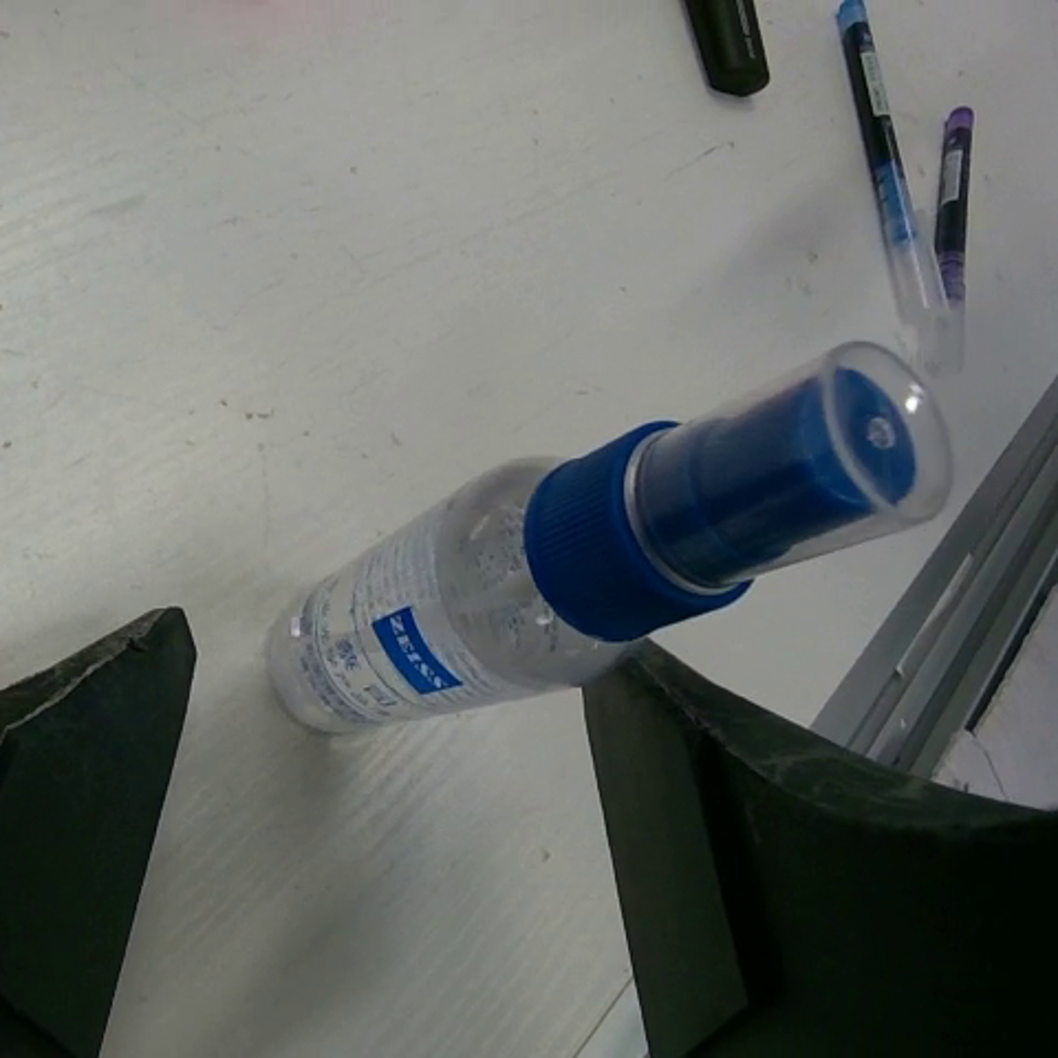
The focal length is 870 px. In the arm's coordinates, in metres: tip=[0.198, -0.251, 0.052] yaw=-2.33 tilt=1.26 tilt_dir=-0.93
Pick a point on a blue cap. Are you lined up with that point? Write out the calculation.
Blue cap: pixel (594, 571)
Spot straight below the gripper: (382, 634)
Offset right in the image ≈ -0.004 m
Offset up in the image ≈ -0.006 m (as if seen from straight overhead; perspective puts the point's pixel above the landing spot)
Image right, in the arm's axes = (cos(yaw), sin(yaw)) = (cos(-2.33), sin(-2.33)) = (-0.688, -0.725)
Image up, in the arm's axes = (-sin(yaw), cos(yaw)) = (0.725, -0.688)
Move = offset right * image right + offset up * image up = -0.004 * (-0.688, -0.725) + (-0.006) * (0.725, -0.688) = (-0.002, 0.007) m
New position = tip + move = (0.198, -0.251) + (-0.002, 0.007) = (0.196, -0.244) m
Distance to move = sqrt((-0.002)^2 + 0.007^2) = 0.007 m
Lined up (within 0.02 m)? 0.007 < 0.02, so yes
